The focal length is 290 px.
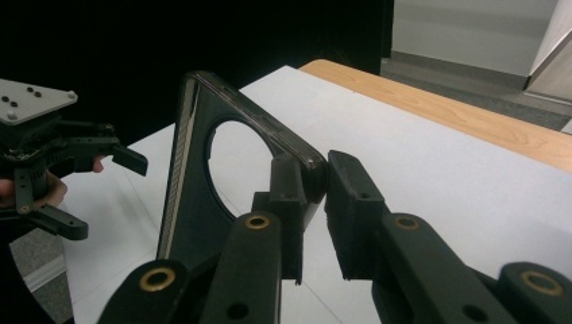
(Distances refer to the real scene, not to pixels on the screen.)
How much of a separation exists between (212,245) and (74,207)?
1.235ft

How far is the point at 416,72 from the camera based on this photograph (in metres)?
1.774

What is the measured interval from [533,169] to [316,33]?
121.2 centimetres

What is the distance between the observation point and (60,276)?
1.139 m

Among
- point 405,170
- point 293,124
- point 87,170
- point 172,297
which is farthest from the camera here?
point 293,124

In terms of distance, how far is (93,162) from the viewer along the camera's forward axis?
12.34 inches

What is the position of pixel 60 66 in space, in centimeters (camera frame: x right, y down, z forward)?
(-56.3, -23.7, 72.7)

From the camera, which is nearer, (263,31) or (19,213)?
(19,213)

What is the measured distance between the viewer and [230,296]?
0.049 m

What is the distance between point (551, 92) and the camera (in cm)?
142.7

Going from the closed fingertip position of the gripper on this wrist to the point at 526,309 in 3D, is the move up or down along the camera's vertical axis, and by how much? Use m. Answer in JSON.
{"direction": "down", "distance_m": 0.019}

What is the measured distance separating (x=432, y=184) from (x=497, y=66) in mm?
1556

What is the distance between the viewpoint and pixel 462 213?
0.312 m

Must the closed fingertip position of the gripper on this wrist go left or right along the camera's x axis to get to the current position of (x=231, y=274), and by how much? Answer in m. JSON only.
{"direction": "left", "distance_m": 0.019}

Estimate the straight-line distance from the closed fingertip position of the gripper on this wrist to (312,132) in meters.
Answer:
0.355

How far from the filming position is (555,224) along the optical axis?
11.26 inches

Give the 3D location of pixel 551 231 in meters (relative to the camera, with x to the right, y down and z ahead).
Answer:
(0.258, 0.068, 0.282)

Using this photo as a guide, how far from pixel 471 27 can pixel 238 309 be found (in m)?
1.865

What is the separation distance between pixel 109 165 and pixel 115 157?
7.96 inches

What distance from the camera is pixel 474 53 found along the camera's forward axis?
154.2 cm

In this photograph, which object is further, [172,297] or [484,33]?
[484,33]

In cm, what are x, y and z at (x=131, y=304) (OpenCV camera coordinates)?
(-2.6, 2.4, 5.0)

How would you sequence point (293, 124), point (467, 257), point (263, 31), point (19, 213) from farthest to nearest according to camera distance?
point (263, 31)
point (293, 124)
point (467, 257)
point (19, 213)

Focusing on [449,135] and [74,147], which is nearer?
[74,147]

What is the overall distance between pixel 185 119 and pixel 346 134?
330 mm

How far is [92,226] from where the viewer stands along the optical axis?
1.297 feet

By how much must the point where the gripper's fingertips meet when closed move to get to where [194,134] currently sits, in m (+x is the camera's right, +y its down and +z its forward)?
(-0.054, -0.020, 0.036)
